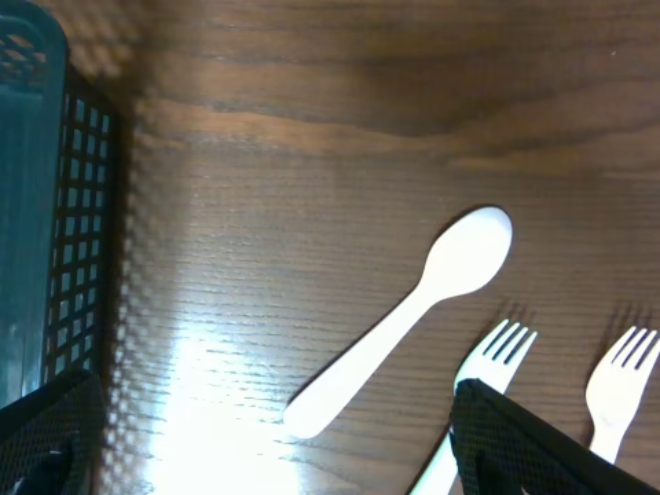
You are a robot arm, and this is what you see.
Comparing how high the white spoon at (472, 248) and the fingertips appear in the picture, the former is higher.
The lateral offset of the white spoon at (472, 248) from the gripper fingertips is 10 centimetres right.
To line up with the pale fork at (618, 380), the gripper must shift right.
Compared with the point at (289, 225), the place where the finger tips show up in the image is lower.
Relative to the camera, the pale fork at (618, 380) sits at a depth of 23 centimetres.
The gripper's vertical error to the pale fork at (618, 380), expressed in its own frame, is 9 centimetres down.
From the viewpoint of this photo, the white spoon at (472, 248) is 23 centimetres away.
